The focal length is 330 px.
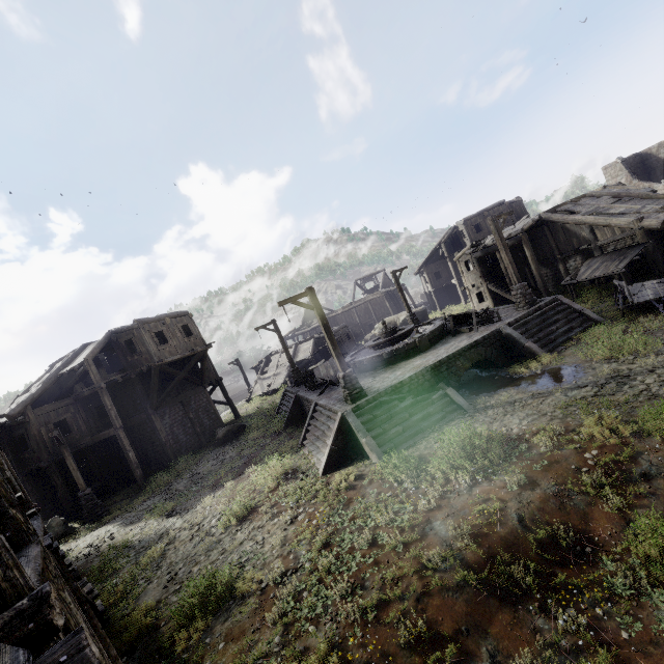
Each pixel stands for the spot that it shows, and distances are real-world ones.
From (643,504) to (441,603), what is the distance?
4161 millimetres

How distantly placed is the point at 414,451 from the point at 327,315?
39100mm

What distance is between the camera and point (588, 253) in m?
21.1

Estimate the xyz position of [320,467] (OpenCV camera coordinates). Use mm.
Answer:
(-437, 4964, 12172)

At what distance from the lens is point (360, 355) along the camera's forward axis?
67.1 feet

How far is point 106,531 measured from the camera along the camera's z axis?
46.9ft

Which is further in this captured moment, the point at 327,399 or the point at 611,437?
the point at 327,399

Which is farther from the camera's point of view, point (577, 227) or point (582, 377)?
point (577, 227)

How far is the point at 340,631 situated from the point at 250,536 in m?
4.83

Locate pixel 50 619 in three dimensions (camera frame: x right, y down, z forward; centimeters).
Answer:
(-183, 187, 216)

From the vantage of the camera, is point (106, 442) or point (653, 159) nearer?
point (106, 442)

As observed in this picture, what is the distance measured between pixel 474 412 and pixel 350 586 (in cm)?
703

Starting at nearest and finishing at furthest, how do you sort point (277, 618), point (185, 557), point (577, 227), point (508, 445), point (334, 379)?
point (277, 618)
point (508, 445)
point (185, 557)
point (334, 379)
point (577, 227)

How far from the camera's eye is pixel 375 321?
1815 inches

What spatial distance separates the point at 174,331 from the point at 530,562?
2297 cm

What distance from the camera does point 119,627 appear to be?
26.1ft

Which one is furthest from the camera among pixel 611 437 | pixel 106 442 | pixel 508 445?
pixel 106 442

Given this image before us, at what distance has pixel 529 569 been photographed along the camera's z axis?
5730mm

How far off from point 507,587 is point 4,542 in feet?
22.1

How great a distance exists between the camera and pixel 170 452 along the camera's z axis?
70.9 feet

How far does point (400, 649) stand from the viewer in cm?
505

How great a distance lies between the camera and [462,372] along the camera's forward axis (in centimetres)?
1363

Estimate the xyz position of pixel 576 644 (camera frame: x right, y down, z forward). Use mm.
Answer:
(3338, 4273, 4535)
